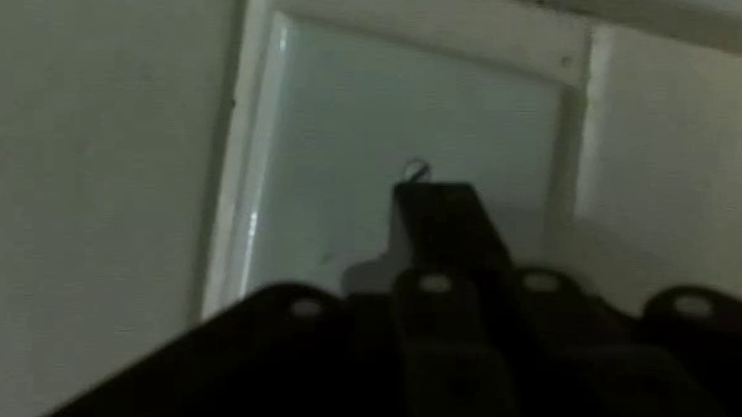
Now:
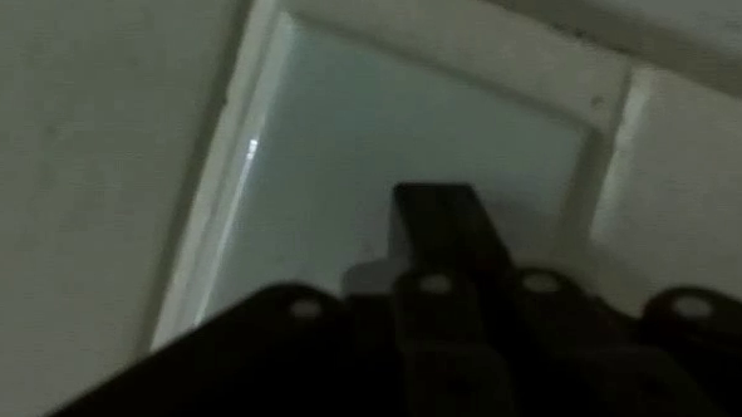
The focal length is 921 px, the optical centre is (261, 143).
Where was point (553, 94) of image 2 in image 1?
[525, 60]
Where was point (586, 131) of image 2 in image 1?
[560, 89]
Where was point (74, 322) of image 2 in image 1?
[124, 327]
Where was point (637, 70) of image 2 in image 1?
[595, 28]
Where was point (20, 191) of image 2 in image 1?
[58, 210]
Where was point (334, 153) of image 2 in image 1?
[341, 137]
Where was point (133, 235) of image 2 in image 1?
[167, 238]
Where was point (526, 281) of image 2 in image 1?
on the gripper
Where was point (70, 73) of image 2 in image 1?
[90, 93]
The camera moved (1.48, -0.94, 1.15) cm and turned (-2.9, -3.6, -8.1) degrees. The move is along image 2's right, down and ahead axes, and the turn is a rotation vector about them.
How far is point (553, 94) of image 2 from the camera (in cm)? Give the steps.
In image 1: (525, 60)
Lens distortion: small
With the camera's turn undone = (525, 60) rotated by (2.9, 3.6, 8.1) degrees = (603, 54)
Disparity in x = 603 - 553 = 50 px
Pixels from centre = 603 - 261 = 342 px
Depth = (focal length · move right - pixels from centre · move ahead) / disparity = (921 · 1.48 - 342 · 1.15) / 50 = (1363.08 - 393.3) / 50 = 969.78 / 50 = 19.4 cm
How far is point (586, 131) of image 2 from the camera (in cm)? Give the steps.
In image 1: (560, 89)
Lens distortion: small
With the camera's turn undone = (560, 89) rotated by (2.9, 3.6, 8.1) degrees = (634, 88)
Disparity in x = 634 - 586 = 48 px
Pixels from centre = 634 - 261 = 373 px
Depth = (focal length · move right - pixels from centre · move ahead) / disparity = (921 · 1.48 - 373 · 1.15) / 48 = (1363.08 - 428.95) / 48 = 934.13 / 48 = 19.5 cm
